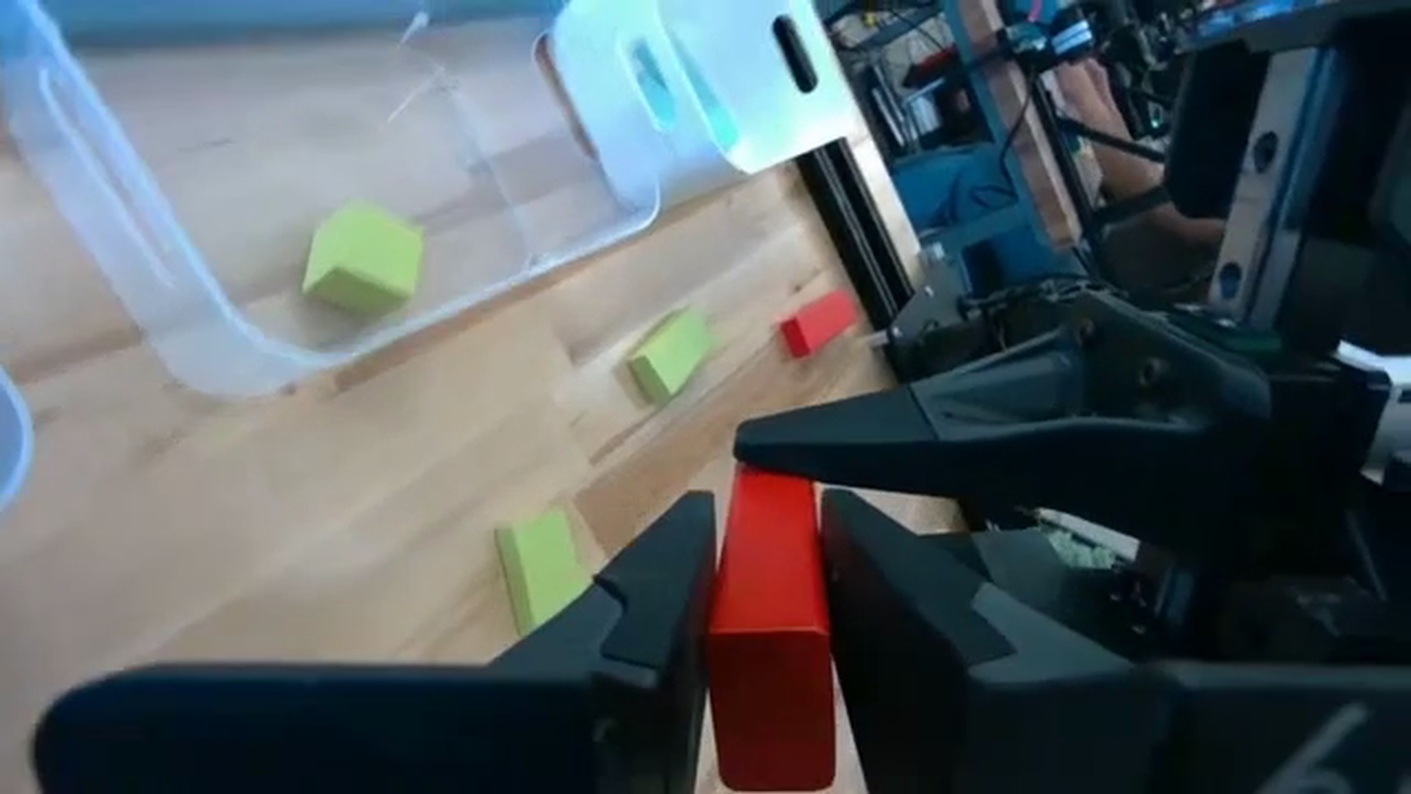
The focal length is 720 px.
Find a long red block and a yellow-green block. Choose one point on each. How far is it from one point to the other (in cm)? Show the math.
Long red block: at (768, 629), depth ≈ 7.9 cm
Yellow-green block: at (362, 252), depth ≈ 26.2 cm
Gap in the image plane ≈ 15.7 cm
Depth gap = 26.2 − 7.9 = 18.3 cm
Distance = √(gap in the image plane² + depth gap²) = √(15.7² + 18.3²) = 24.1 cm
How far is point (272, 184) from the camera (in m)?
0.273
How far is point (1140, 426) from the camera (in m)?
0.130
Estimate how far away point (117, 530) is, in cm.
21.4
